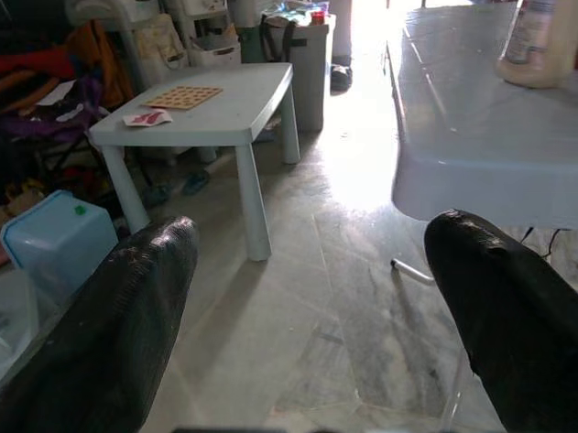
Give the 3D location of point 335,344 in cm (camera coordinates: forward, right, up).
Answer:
(94.8, 12.0, -32.8)

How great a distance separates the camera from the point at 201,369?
0.916 m

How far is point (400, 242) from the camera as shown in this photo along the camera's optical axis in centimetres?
123.0

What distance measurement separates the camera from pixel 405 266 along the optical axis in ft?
3.649

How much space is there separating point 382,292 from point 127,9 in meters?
1.370

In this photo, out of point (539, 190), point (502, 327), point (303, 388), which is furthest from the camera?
point (303, 388)

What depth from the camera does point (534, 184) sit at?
0.697 ft

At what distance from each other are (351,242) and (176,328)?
46.56 inches

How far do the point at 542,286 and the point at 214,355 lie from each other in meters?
0.973

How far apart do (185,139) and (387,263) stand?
70.3cm

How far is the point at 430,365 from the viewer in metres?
0.890

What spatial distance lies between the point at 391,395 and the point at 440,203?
29.60 inches

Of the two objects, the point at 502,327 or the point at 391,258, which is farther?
the point at 391,258

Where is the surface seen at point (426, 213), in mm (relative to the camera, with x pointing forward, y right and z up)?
(243, 90, 2)

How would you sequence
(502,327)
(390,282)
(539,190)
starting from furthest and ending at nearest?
(390,282), (539,190), (502,327)

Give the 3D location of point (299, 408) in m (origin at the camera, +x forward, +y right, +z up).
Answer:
(0.834, 0.023, -0.433)

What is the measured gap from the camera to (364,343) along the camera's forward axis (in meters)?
0.945

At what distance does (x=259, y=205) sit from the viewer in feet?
3.652

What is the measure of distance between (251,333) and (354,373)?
285mm

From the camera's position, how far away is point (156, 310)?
71mm

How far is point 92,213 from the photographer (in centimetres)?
101.7

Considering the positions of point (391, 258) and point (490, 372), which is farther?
point (391, 258)

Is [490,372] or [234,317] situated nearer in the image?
[490,372]
